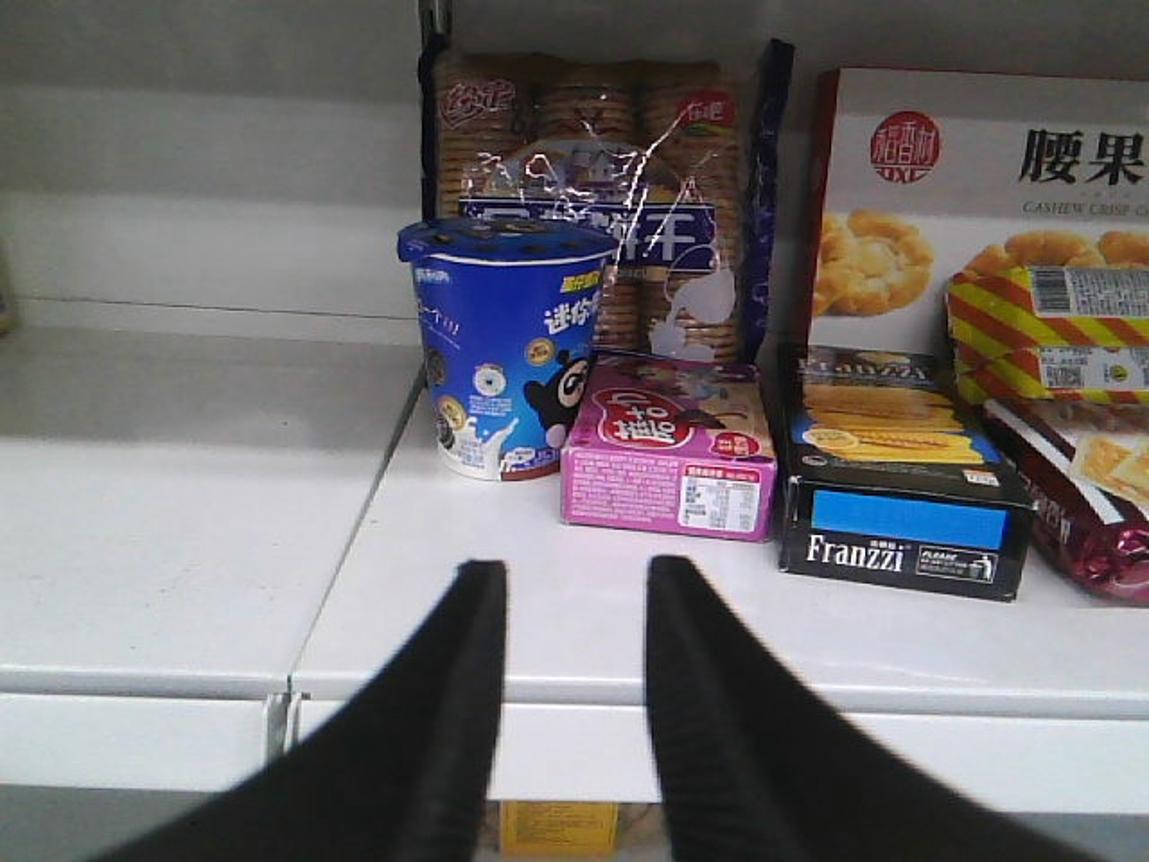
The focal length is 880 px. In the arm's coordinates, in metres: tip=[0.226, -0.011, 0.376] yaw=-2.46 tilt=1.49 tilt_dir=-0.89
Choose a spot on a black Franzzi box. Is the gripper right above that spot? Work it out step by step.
Black Franzzi box: at (909, 492)
Where the gripper would land: below the image
Gap right in the image ~ 0.125 m
Gap up in the image ~ 0.175 m
Image right, in the arm's axes = (cos(yaw), sin(yaw)) = (cos(-2.46), sin(-2.46)) = (-0.777, -0.630)
Image up, in the arm's axes = (-sin(yaw), cos(yaw)) = (0.630, -0.777)
Move = gap right * image right + gap up * image up = 0.125 * (-0.777, -0.630) + 0.175 * (0.630, -0.777) = (0.013, -0.215) m
New position = tip + move = (0.226, -0.011) + (0.013, -0.215) = (0.239, -0.226) m
Length of the move = sqrt(0.013**2 + (-0.215)**2) = 0.215 m
Lined up (within 0.02 m)? 0.215 >= 0.02, so no
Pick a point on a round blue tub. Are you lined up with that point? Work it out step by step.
Round blue tub: at (503, 342)
Where the gripper would land: below the image
Gap right in the image ~ -0.023 m
Gap up in the image ~ 0.252 m
Image right, in the arm's axes = (cos(yaw), sin(yaw)) = (cos(-2.46), sin(-2.46)) = (-0.777, -0.630)
Image up, in the arm's axes = (-sin(yaw), cos(yaw)) = (0.630, -0.777)
Move = gap right * image right + gap up * image up = -0.023 * (-0.777, -0.630) + 0.252 * (0.630, -0.777) = (0.177, -0.181) m
New position = tip + move = (0.226, -0.011) + (0.177, -0.181) = (0.403, -0.192) m
Length of the move = sqrt(0.177**2 + (-0.181)**2) = 0.253 m
Lined up (within 0.02 m)? 0.253 >= 0.02, so no
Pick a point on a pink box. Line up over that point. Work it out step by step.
Pink box: at (670, 448)
Where the gripper would land: below the image
Gap right in the image ~ 0.047 m
Gap up in the image ~ 0.222 m
Image right, in the arm's axes = (cos(yaw), sin(yaw)) = (cos(-2.46), sin(-2.46)) = (-0.777, -0.630)
Image up, in the arm's axes = (-sin(yaw), cos(yaw)) = (0.630, -0.777)
Move = gap right * image right + gap up * image up = 0.047 * (-0.777, -0.630) + 0.222 * (0.630, -0.777) = (0.103, -0.202) m
New position = tip + move = (0.226, -0.011) + (0.103, -0.202) = (0.329, -0.213) m
Length of the move = sqrt(0.103**2 + (-0.202)**2) = 0.227 m
Lined up already (within 0.02 m)? 0.227 >= 0.02, so no
